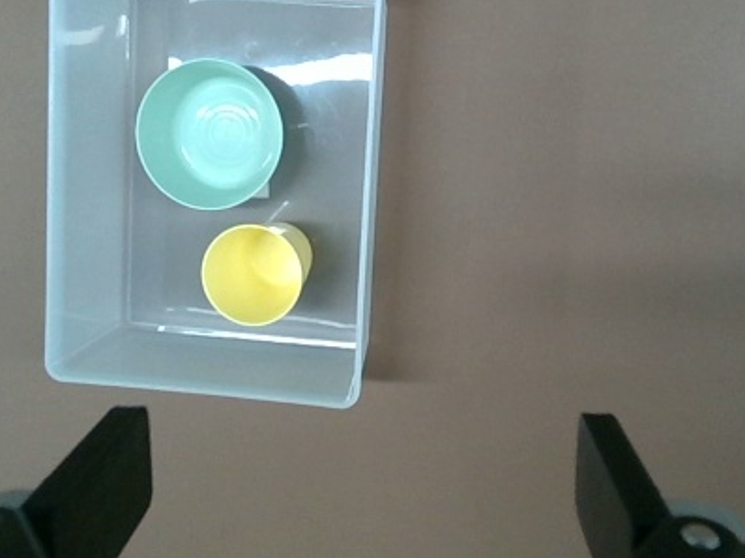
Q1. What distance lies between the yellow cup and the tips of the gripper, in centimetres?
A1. 43.1 centimetres

